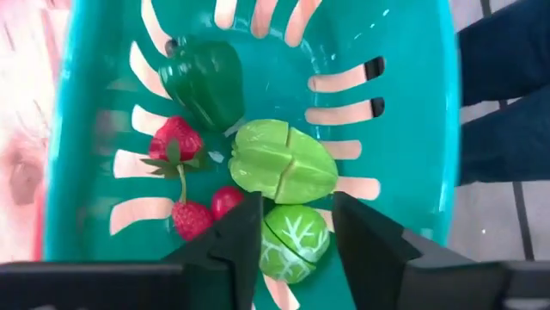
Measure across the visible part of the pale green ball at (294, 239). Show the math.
True size ~ 5.0 cm
Edge pixels: (292, 284), (297, 205)
Apparent size = sqrt((297 - 292)**2 + (284 - 205)**2) = 79 px
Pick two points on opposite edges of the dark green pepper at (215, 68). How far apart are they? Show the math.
True size ~ 4.7 cm
Edge pixels: (182, 105), (234, 49)
Apparent size = sqrt((234 - 182)**2 + (105 - 49)**2) = 76 px
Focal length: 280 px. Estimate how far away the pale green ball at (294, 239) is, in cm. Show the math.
Depth = focal length * true size / apparent size = 280 * 5.0 / 79 = 17.7 cm
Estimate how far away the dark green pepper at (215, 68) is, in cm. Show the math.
Depth = focal length * true size / apparent size = 280 * 4.7 / 76 = 17.3 cm
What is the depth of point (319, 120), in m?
0.222
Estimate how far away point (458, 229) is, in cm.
137.5
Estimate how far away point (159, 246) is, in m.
0.168
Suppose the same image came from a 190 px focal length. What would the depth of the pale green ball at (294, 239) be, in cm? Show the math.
Depth = focal length * true size / apparent size = 190 * 5.0 / 79 = 12.0 cm
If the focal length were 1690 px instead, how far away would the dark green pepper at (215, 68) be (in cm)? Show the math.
Depth = focal length * true size / apparent size = 1690 * 4.7 / 76 = 104.5 cm
